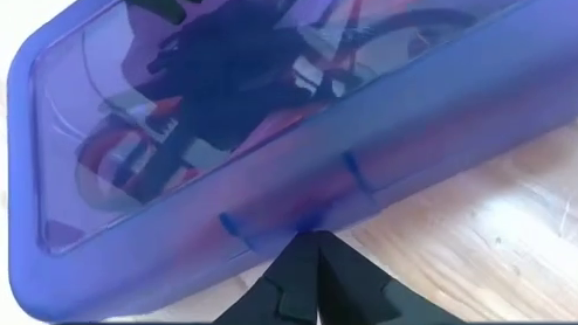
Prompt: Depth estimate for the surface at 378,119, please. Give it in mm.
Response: About 106 millimetres from the camera.

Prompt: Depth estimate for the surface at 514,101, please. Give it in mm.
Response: About 101 millimetres from the camera.

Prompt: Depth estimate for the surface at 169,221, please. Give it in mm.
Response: About 120 millimetres from the camera.

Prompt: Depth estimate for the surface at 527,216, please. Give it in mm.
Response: About 127 millimetres from the camera.

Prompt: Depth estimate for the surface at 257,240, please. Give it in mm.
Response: About 119 millimetres from the camera.

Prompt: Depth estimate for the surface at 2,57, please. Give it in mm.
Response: About 299 millimetres from the camera.

